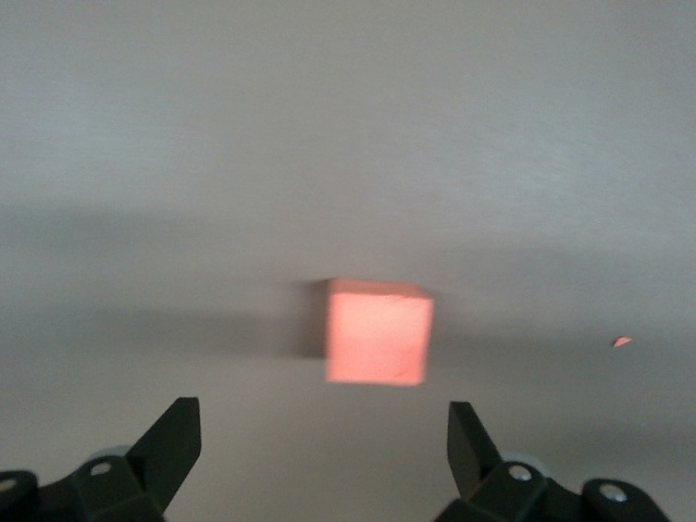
How far forward, along the gripper's axis, is the small orange crumb from the tips of the jaws?
Answer: Roughly 177 mm.
Is an orange block visible? True or false?
Answer: True
